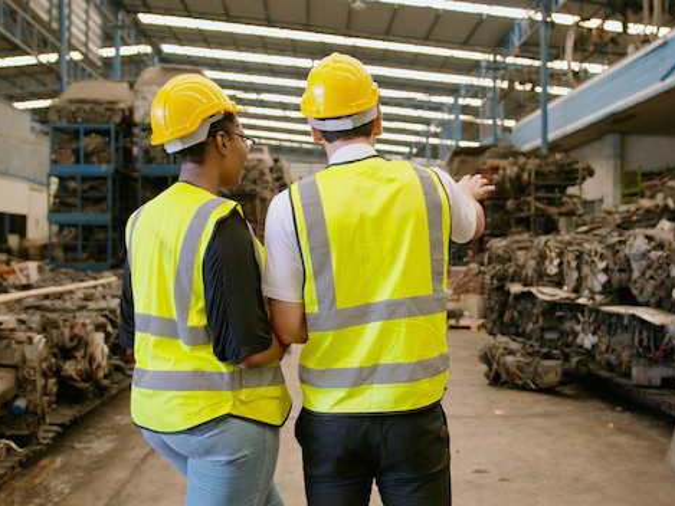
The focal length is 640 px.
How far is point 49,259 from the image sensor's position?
9.90 m

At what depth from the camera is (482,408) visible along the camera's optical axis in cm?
532

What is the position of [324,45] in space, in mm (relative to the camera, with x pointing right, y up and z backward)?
(-383, 6334, -19442)

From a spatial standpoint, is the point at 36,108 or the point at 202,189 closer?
the point at 202,189

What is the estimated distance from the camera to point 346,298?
1.47 m

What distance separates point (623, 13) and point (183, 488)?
12484mm

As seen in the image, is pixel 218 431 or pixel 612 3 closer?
pixel 218 431

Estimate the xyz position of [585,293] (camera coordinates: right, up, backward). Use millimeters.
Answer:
(2243, -372, -5653)

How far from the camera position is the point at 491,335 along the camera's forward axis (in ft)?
29.7

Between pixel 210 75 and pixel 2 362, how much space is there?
20924 mm

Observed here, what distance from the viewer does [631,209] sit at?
9049 mm

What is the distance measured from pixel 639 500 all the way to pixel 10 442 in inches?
137

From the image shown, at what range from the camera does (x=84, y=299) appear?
20.0 feet

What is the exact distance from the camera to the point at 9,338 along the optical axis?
3.73 m

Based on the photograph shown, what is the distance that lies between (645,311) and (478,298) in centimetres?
745

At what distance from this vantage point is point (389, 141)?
103 feet

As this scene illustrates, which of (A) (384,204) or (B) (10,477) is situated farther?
(B) (10,477)

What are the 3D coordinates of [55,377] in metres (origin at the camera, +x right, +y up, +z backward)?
(-1.89, -0.84, -4.40)

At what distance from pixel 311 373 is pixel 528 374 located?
186 inches

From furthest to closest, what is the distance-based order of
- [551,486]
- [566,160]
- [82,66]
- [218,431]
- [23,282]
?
[82,66] > [566,160] > [23,282] > [551,486] > [218,431]

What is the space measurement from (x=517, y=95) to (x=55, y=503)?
20.5 metres

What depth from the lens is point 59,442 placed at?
4.52m

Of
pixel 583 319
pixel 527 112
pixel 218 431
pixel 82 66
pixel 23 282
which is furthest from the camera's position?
pixel 527 112
